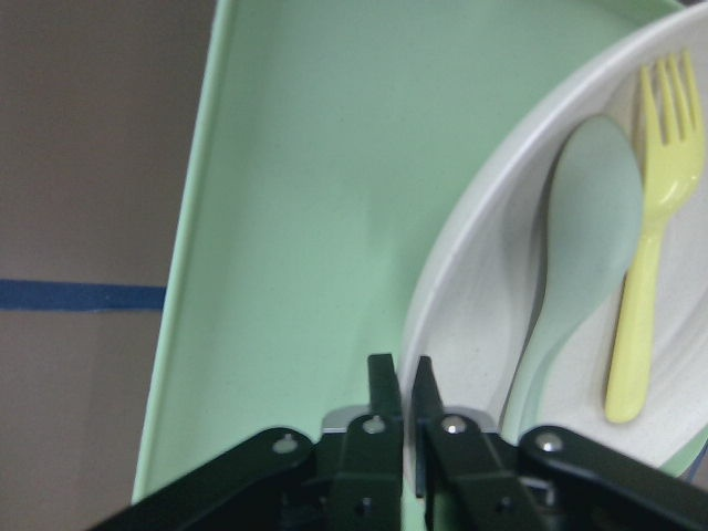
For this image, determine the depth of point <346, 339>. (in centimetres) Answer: 19.9 cm
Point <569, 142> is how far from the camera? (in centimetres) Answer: 14.2 cm
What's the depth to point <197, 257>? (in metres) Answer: 0.164 m
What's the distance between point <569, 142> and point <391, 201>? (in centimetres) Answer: 6.5 cm
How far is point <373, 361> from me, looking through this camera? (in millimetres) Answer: 152 mm
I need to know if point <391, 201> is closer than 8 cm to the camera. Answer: no
